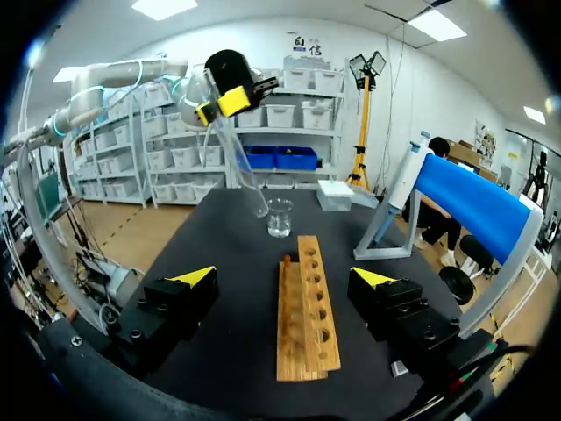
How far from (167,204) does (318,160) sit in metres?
2.054

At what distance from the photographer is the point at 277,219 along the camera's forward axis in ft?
1.466

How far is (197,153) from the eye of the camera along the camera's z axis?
1.950 m

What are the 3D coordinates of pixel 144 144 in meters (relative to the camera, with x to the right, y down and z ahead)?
(-1.707, -0.742, 1.691)

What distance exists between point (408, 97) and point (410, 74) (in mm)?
425

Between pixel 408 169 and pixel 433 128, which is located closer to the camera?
pixel 408 169

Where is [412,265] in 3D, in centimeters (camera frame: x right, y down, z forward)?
(31.7, 14.9, 36.0)

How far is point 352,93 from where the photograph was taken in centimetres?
193.6

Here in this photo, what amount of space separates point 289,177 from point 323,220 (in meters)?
1.756

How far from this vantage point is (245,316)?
265 millimetres

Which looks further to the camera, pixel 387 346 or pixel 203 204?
pixel 203 204

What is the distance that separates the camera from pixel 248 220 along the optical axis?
0.546 m

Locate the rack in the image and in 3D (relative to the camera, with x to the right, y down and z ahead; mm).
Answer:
[308,324], at (27, 136, 178)

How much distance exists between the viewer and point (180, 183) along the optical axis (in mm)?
1991

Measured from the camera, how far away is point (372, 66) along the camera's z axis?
1.177m

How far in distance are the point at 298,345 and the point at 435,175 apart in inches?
12.90

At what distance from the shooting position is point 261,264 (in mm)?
383

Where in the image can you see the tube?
(245, 172)

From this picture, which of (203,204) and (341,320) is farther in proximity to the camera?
(203,204)
